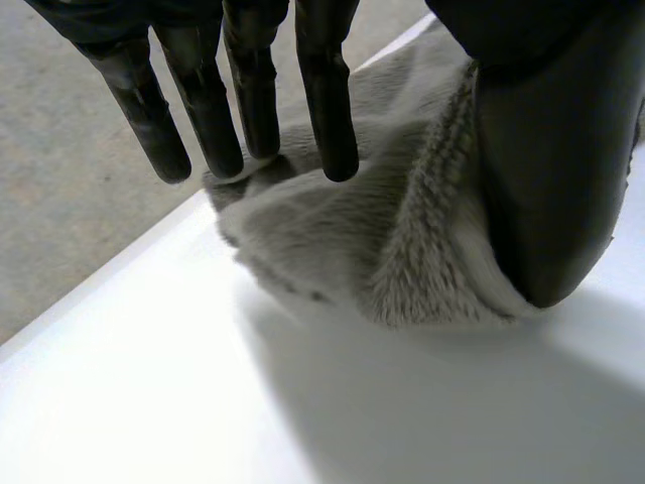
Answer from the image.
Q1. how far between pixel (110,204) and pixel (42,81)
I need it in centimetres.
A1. around 19.0 centimetres

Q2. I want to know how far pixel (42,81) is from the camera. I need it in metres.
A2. around 0.555 metres

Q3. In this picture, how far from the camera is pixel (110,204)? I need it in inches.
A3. around 24.5 inches

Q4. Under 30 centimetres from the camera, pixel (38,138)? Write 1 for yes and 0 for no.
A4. 0

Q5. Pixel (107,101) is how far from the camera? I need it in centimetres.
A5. around 59.2 centimetres

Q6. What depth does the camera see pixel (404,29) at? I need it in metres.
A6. around 0.775 metres

